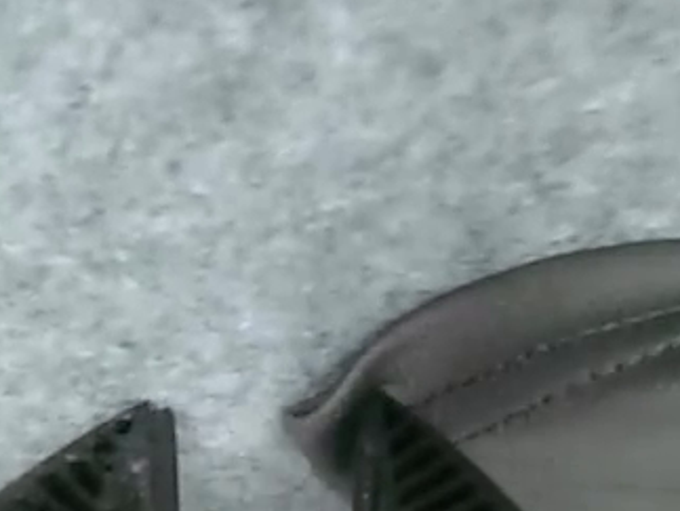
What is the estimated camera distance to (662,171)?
4.63 inches

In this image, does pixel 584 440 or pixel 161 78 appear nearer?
pixel 161 78

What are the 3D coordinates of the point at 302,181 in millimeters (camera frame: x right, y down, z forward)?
(-4, -8, 111)

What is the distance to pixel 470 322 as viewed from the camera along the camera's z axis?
11.9cm

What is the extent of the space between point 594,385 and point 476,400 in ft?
0.047

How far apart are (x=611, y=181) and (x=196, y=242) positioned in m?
0.049

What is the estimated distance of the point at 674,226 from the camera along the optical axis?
0.120m

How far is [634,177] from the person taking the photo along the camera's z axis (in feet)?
0.385

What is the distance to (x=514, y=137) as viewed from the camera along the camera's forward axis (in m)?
0.113

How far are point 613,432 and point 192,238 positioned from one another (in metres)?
0.059

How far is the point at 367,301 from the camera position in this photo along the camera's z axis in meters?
0.118

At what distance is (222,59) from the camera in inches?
4.10

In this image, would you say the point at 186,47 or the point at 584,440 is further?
the point at 584,440

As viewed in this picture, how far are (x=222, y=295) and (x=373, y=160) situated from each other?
2.4 cm

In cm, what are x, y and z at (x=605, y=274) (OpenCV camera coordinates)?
(3.2, 0.2, 11.9)

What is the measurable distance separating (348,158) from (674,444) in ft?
0.185

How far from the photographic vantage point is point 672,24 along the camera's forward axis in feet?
0.365

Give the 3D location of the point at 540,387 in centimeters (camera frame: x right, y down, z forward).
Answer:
(2.5, 1.7, 12.3)

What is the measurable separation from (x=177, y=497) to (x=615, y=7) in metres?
0.079

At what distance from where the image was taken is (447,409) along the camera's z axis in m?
0.123
